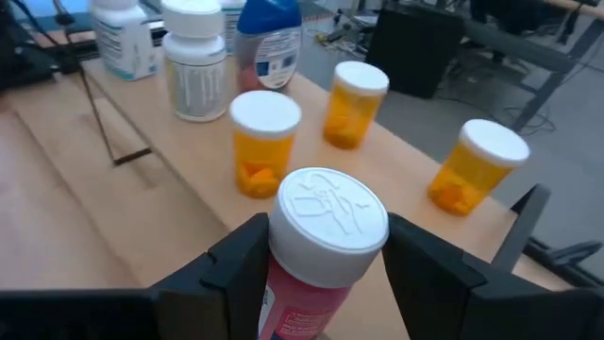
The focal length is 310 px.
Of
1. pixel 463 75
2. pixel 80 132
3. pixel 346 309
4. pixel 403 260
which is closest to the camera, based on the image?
pixel 403 260

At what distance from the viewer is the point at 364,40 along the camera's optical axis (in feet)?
11.052

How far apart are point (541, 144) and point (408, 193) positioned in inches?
102.49

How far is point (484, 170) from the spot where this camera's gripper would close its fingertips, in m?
0.159

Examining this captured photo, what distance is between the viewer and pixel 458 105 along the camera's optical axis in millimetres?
2436

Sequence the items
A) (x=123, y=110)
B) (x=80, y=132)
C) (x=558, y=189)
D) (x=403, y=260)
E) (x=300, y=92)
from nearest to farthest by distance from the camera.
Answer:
(x=403, y=260)
(x=123, y=110)
(x=300, y=92)
(x=80, y=132)
(x=558, y=189)

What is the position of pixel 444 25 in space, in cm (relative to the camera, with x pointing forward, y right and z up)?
(207.5, 99.7, 100.3)

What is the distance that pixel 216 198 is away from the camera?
221 millimetres

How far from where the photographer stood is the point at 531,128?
235.7cm

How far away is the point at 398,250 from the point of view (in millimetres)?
89

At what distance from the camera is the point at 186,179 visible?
0.230m

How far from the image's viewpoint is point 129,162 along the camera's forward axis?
42.7cm

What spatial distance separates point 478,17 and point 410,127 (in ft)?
3.399

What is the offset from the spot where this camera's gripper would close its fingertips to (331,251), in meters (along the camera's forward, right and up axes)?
(-0.023, -0.001, -0.004)

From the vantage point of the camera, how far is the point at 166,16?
8.66 inches

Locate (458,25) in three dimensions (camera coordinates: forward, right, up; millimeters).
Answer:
(2046, 1072, 989)

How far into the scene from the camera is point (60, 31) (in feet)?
2.105

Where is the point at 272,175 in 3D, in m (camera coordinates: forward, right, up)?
(0.215, -0.019, -0.002)

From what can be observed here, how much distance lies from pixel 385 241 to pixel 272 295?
4.4 centimetres

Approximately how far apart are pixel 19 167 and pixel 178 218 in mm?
225

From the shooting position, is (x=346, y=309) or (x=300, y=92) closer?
(x=346, y=309)

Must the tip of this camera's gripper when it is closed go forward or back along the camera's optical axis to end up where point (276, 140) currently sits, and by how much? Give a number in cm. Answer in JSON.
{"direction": "forward", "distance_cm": 7.8}

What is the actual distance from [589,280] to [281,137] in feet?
1.489

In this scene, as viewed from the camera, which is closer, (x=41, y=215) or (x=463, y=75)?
(x=41, y=215)

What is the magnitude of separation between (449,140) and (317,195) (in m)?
2.243

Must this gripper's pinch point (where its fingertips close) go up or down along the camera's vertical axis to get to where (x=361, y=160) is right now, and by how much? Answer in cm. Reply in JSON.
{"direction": "up", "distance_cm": 2.9}

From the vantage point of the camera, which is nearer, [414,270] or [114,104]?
[414,270]
